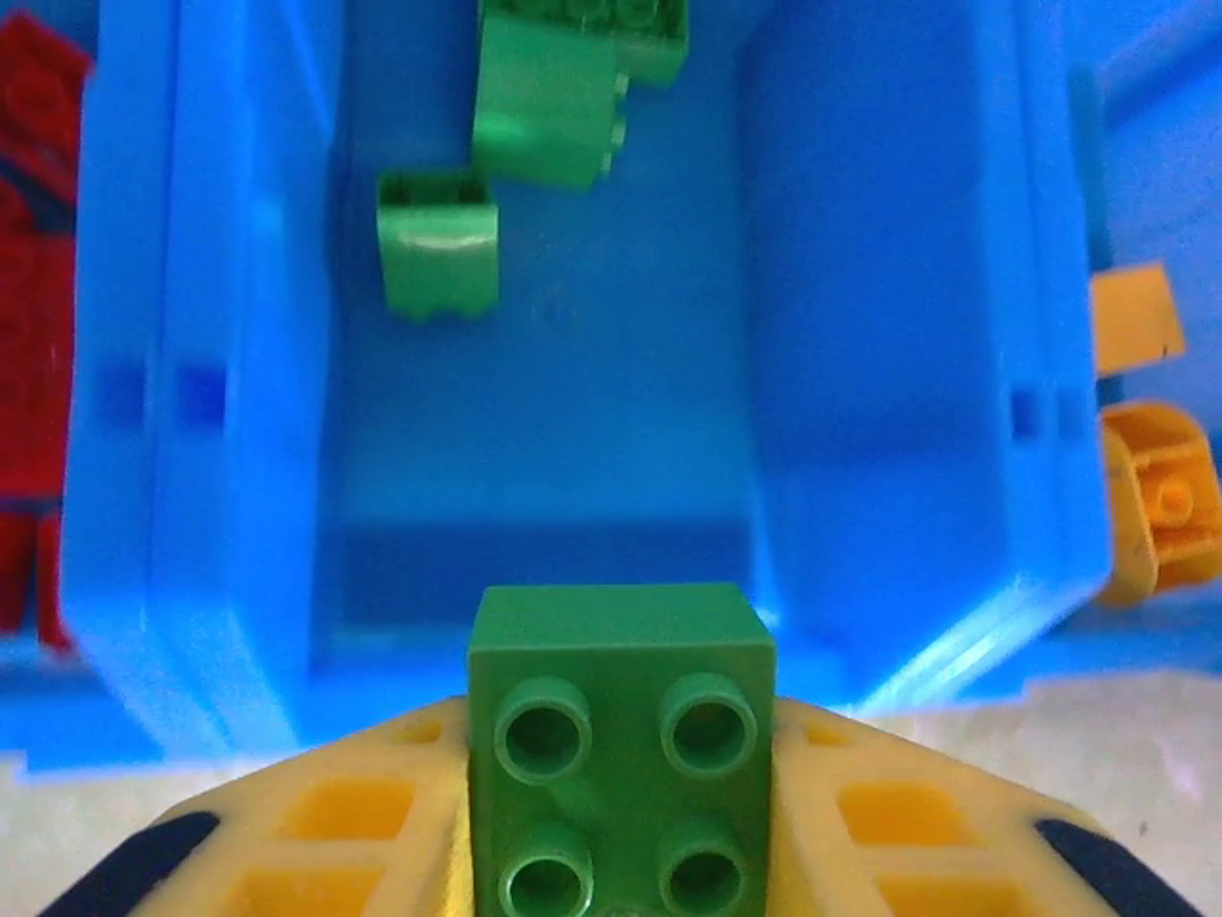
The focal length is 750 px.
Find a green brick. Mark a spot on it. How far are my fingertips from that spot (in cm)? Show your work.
Where the fingertips would meet: at (619, 692), depth ≈ 9.5 cm
Green brick: at (621, 698), depth ≈ 7.1 cm
Ahead = object depth − fingertip depth = 7.1 − 9.5 = -2.4 cm
Right of the fingertips ≈ 0.0 cm
Down from the fingertips ≈ -0.7 cm
Straight-line distance = √(ahead² + right² + down²) = √((-2.4)² + 0.0² + (-0.7)²) = 2.5 cm
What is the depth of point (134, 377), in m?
0.107
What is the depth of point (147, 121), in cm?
11.0
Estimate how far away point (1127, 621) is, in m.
0.220
